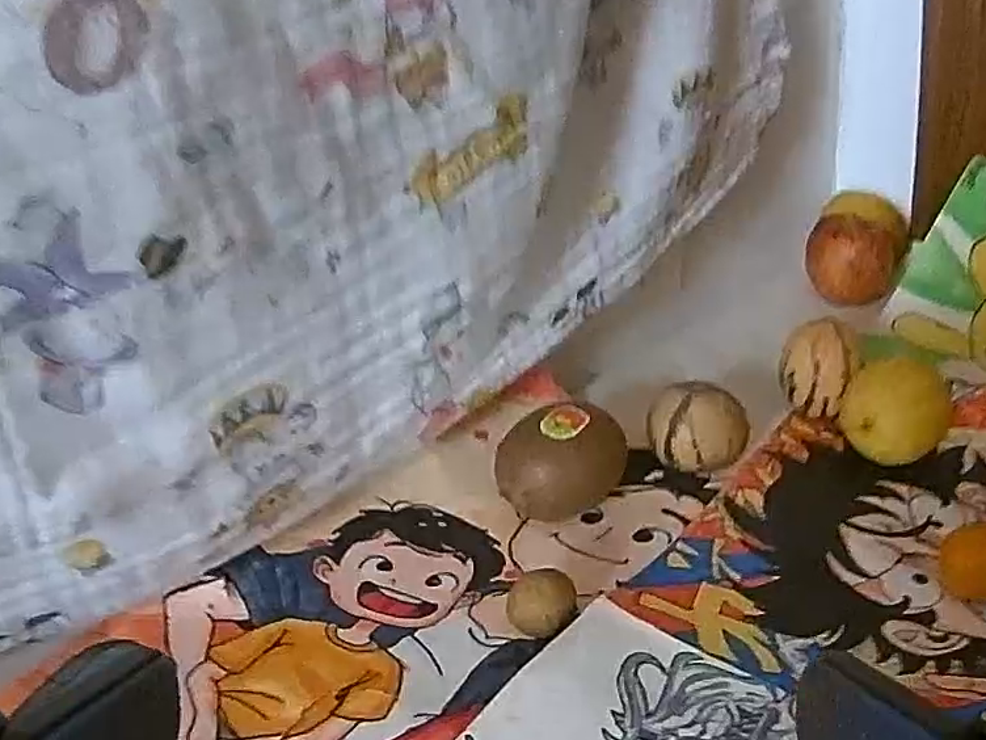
[request] If you trim the photo inward from its right edge, which gets cut off first, the brown kiwi or the red fruit located at (852, 260)?
[A] the brown kiwi [B] the red fruit
[reply] B
[request] If a divider were set up midway between the brown kiwi and the red fruit located at (852, 260), which compartment would the red fruit located at (852, 260) end up in, from the camera's view: right or left?
[A] right [B] left
[reply] A
[request] Were the two exactly the same model, which would appear bigger in this gripper's view, the red fruit located at (852, 260) or the small brown fruit located at (543, 601)?
[A] the small brown fruit [B] the red fruit
[reply] A
[request] If the image were displayed upside down on a monitor, which of the small brown fruit located at (543, 601) or the red fruit located at (852, 260) would a viewer see further up the screen?
[A] the red fruit [B] the small brown fruit
[reply] B
[request] Suppose the yellow lemon gets bumped leftward in the photo. Does that move it toward the centre?
[A] no [B] yes
[reply] B
[request] Reading the picture upward from its lower edge, which comes last, the small brown fruit located at (543, 601) or the brown kiwi?
[A] the small brown fruit [B] the brown kiwi
[reply] B
